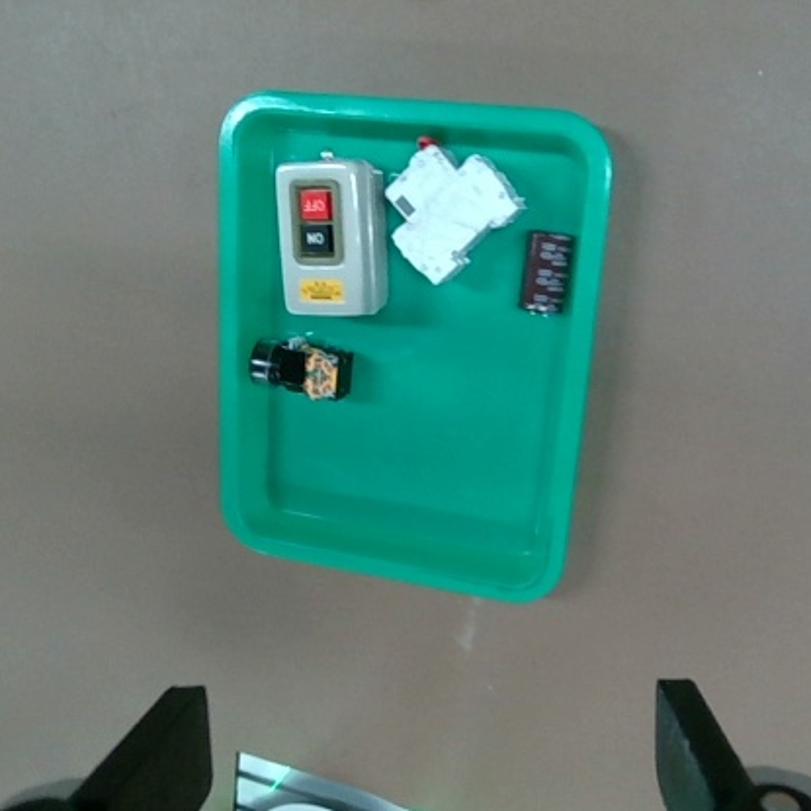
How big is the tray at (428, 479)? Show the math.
Actual size ≈ 32.9 cm
Edge pixels: (381, 575), (420, 102)
Size in the image = √((420 - 381)² + (575 - 102)²) = 475 px
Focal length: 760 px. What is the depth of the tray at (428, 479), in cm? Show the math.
Depth = focal length · actual size / size in the image = 760 · 32.9 / 475 = 52.6 cm
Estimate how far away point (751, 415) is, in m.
0.498
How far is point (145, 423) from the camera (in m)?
0.608
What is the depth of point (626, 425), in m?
0.519
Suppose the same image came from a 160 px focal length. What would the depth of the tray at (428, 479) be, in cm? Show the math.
Depth = focal length · actual size / size in the image = 160 · 32.9 / 475 = 11.1 cm
